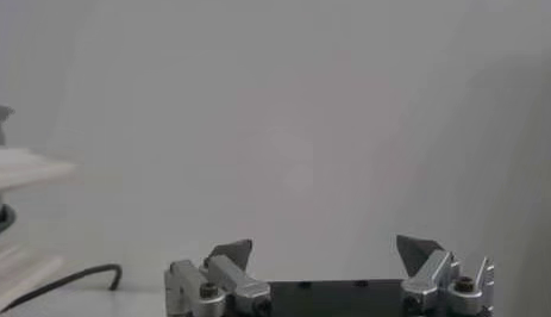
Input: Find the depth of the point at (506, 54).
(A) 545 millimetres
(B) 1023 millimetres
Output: A
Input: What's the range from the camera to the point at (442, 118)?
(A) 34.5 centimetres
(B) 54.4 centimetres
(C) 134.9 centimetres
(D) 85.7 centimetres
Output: B
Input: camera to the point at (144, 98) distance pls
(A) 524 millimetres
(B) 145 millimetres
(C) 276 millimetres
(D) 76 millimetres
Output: A
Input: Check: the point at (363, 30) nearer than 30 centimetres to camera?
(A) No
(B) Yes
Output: A
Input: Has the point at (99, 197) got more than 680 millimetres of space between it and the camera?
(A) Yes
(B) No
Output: B
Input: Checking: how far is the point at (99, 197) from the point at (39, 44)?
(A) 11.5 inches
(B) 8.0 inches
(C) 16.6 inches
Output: B
